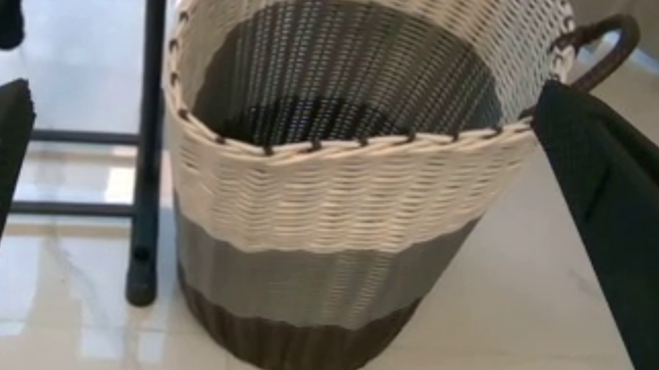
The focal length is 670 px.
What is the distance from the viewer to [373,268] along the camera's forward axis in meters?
0.63

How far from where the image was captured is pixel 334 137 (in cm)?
101.6

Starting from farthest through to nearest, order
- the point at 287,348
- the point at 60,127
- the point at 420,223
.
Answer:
the point at 60,127 > the point at 287,348 > the point at 420,223

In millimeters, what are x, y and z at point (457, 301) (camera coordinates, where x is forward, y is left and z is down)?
(996, -176, 163)

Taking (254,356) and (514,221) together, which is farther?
(514,221)

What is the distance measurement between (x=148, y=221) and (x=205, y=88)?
273 millimetres

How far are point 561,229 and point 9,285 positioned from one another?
850 millimetres

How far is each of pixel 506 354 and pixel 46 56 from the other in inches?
34.79

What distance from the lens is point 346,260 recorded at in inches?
23.97

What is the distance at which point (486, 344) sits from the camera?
961 mm

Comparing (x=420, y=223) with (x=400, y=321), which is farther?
(x=400, y=321)

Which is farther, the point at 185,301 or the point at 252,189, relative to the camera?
the point at 185,301

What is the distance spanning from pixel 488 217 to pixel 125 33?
2.407ft

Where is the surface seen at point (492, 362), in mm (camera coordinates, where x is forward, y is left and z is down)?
(944, -210, 233)

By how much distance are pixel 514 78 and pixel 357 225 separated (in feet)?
1.10

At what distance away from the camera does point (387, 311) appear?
74.9 centimetres

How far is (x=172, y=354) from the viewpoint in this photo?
83.2 centimetres

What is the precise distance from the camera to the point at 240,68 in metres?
0.82

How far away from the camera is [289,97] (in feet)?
3.10

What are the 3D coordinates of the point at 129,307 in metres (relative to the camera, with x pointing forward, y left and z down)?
(0.860, 0.263, 0.162)

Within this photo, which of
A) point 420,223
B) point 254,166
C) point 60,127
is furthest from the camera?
point 60,127

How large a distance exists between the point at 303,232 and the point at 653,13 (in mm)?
1283

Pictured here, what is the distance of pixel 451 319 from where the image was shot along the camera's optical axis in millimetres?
975
